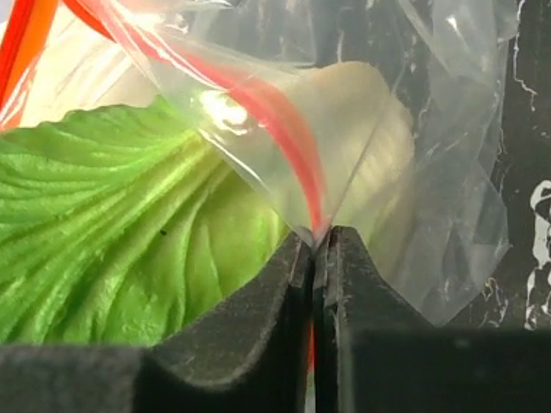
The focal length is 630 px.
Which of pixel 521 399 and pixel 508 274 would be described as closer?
pixel 521 399

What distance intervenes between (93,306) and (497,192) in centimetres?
29.9

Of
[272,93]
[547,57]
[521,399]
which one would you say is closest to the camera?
[521,399]

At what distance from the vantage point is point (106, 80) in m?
0.19

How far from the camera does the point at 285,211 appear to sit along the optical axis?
14.7 centimetres

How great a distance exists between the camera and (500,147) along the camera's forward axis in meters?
0.39

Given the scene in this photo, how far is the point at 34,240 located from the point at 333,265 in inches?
2.82

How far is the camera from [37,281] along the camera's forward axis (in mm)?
144

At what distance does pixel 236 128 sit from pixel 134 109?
0.132 ft

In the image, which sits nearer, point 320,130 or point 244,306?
point 244,306

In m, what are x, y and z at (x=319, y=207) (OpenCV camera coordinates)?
(0.010, 0.000, 0.146)

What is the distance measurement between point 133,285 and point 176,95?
47 mm

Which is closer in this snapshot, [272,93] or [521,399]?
[521,399]

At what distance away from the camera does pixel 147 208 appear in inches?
6.10

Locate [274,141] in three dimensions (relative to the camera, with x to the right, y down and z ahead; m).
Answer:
(0.000, -0.015, 0.145)

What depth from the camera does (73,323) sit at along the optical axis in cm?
14.4

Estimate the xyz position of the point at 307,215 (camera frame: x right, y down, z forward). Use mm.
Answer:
(8, 2, 145)

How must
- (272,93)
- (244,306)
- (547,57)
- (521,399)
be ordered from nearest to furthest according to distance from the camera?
(521,399)
(244,306)
(272,93)
(547,57)

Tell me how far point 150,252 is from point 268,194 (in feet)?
0.10

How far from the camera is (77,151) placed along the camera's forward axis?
0.17m

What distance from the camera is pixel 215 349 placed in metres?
0.08

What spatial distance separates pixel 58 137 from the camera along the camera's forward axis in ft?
0.55

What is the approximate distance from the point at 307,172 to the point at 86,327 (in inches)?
2.31
